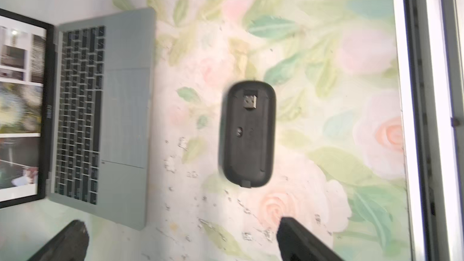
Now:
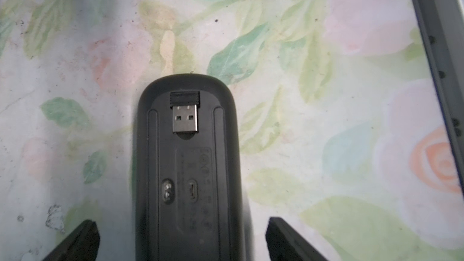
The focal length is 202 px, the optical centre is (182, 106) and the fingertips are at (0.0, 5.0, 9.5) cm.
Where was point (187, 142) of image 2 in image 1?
[250, 112]
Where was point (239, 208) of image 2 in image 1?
[271, 142]
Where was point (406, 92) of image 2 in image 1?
[380, 95]
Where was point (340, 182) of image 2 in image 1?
[331, 140]
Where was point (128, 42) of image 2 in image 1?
[222, 60]
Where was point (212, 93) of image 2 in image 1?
[264, 91]
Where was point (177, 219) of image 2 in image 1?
[242, 143]
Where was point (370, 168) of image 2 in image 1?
[350, 134]
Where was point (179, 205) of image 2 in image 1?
[244, 138]
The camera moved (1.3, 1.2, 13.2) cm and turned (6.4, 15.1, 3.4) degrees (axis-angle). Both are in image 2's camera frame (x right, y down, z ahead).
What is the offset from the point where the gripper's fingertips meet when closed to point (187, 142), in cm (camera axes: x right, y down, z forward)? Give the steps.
Same point in image 1: (250, 112)
Lens distortion: small
Corrected for the turn = (250, 112) rotated by (-6.4, -15.1, -3.4) degrees = (196, 132)
Parallax in y = 132 - 142 = -10 px
Pixels from centre = 132 - 106 = 26 px
Depth = (focal length · move down - pixels from centre · move ahead) / parallax = (202 · 1.2 - 26 · 13.2) / (-10) = (242.4 - 343.2) / (-10) = -100.8 / (-10) = 10.1 cm
Right of the camera ≈ 0.2 cm
Down from the camera ≈ 1.6 cm
From the fingertips = (right, down, depth) - fingertips = (0.2, 1.6, 10.1) - (0.0, 5.0, 9.5) = (0.2, -3.4, 0.6) cm
Would closing now pinch that exact spot? no
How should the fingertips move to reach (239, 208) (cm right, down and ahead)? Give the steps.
Same point in image 1: (271, 142)
Lens distortion: small
Corrected for the turn = (271, 142) rotated by (-6.4, -15.1, -3.4) degrees = (217, 159)
Parallax in y = 159 - 208 = -49 px
Pixels from centre = 159 - 106 = 53 px
Depth = (focal length · move down - pixels from centre · move ahead) / parallax = (202 · 1.2 - 53 · 13.2) / (-49) = (242.4 - 699.6) / (-49) = -457.2 / (-49) = 9.3 cm
Right of the camera ≈ 2.6 cm
Down from the camera ≈ 4.4 cm
From the fingertips = (right, down, depth) - fingertips = (2.6, 4.4, 9.3) - (0.0, 5.0, 9.5) = (2.6, -0.6, -0.2) cm
Would closing now pinch that exact spot? maybe
